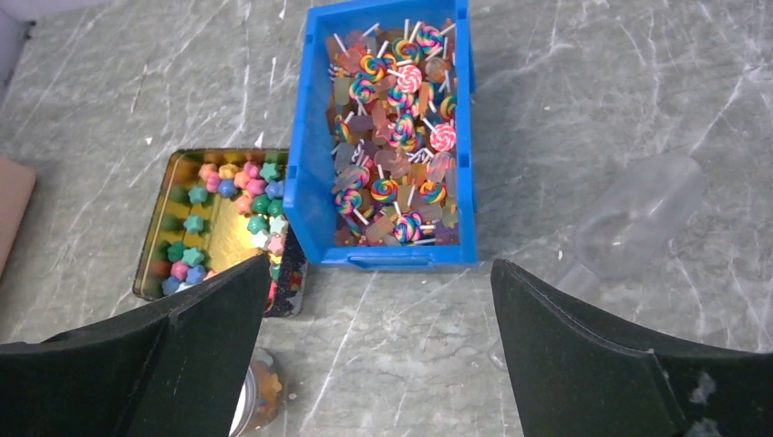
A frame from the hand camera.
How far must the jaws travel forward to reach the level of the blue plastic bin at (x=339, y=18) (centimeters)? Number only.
30.3
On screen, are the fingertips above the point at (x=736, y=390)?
yes
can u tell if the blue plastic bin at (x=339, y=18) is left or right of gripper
left
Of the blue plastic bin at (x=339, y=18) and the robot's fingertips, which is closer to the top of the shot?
the blue plastic bin at (x=339, y=18)
